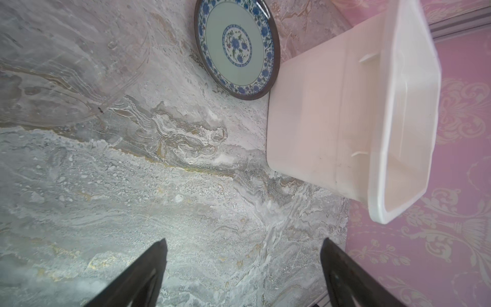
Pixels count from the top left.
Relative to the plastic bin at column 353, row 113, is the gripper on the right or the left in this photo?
left

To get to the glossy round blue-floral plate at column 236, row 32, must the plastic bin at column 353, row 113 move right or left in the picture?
left

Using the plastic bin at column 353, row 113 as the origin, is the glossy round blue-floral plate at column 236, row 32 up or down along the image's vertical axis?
up

